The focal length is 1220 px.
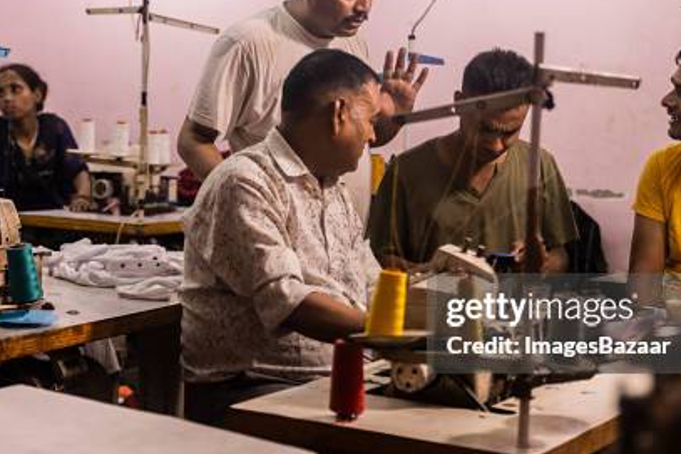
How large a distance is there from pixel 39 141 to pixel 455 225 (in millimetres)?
3227

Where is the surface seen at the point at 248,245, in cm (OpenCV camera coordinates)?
(-20, 4, 265)

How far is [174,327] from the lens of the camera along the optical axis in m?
3.48

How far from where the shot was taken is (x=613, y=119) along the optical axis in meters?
6.43

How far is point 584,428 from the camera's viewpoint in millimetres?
2142

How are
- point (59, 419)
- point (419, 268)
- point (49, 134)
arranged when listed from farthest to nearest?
point (49, 134) → point (419, 268) → point (59, 419)

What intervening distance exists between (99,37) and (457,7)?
2488 millimetres

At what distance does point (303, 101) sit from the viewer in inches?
109

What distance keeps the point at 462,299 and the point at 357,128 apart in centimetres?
63

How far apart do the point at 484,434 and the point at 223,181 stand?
3.04 feet

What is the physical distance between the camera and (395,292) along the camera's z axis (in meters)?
2.25

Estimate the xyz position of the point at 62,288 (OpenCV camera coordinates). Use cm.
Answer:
(-82, 18, 360)

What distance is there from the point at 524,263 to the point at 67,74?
637 centimetres

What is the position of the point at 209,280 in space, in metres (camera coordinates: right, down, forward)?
(-0.30, 0.12, 2.78)

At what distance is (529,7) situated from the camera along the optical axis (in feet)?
21.8

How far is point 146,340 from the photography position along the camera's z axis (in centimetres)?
348

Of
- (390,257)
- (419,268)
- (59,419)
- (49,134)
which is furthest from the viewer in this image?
(49,134)

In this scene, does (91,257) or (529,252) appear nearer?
(529,252)

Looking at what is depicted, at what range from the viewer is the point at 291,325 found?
2599mm

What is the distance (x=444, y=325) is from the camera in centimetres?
228

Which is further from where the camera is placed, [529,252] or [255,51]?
[255,51]

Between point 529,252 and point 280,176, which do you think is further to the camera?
point 280,176

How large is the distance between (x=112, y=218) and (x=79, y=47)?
2768 mm
